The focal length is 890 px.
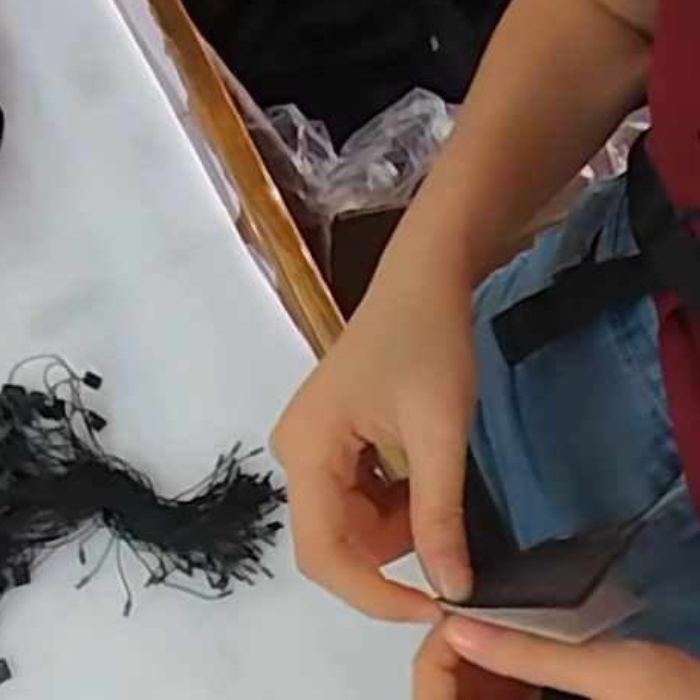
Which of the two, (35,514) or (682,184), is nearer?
(682,184)

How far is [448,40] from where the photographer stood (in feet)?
3.148

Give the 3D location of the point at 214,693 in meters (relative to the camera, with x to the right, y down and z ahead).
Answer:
(-0.063, 0.160, 0.420)

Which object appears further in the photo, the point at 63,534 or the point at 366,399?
the point at 63,534

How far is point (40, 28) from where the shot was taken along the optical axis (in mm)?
543

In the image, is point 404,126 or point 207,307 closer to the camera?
point 207,307

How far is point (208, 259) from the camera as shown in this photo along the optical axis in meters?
0.505

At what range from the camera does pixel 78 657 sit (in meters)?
0.430

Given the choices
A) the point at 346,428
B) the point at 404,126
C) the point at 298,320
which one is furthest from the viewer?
the point at 404,126

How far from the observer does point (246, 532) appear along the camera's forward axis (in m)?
0.442

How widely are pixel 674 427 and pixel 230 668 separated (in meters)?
0.233

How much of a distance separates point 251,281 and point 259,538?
5.64 inches

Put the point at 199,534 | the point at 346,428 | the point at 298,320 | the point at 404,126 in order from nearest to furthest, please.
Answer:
the point at 346,428, the point at 199,534, the point at 298,320, the point at 404,126

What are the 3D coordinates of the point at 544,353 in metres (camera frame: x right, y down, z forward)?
(0.093, 0.002, 0.421)

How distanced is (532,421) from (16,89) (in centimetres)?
35.5

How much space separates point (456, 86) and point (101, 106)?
1.702ft

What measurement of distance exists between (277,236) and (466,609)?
0.285m

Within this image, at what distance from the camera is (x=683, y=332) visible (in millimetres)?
351

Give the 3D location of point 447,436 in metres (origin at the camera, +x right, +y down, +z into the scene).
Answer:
(0.033, 0.029, 0.301)

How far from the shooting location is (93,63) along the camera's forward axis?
537 millimetres

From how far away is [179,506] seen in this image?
0.449 m

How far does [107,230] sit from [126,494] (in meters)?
0.152

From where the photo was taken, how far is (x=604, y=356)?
0.398 meters
